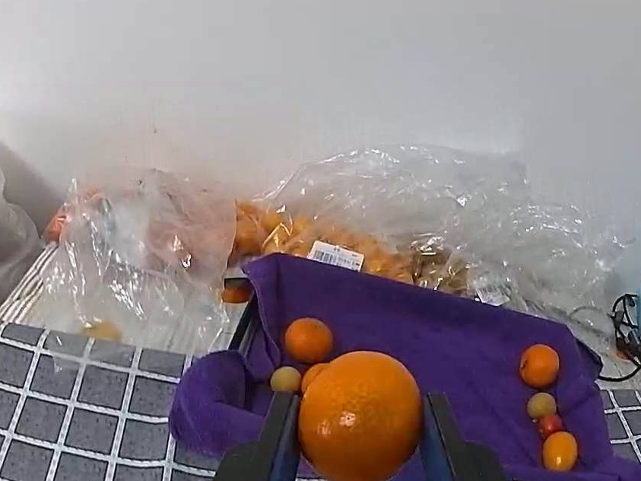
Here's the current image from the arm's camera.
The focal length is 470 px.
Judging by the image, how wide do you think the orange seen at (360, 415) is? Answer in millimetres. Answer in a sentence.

Edge to edge, the orange seen at (360, 415) spans 33 millimetres.

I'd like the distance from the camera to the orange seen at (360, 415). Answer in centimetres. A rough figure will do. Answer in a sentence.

The orange seen at (360, 415) appears at a camera distance of 10 centimetres.

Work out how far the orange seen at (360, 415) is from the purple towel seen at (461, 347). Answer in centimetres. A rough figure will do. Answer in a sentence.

The real-world distance between the orange seen at (360, 415) and the purple towel seen at (461, 347) is approximately 37 centimetres.

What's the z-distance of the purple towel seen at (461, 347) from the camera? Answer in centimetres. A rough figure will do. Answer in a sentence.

Along the camera's viewing axis, the purple towel seen at (461, 347) is 46 centimetres out.

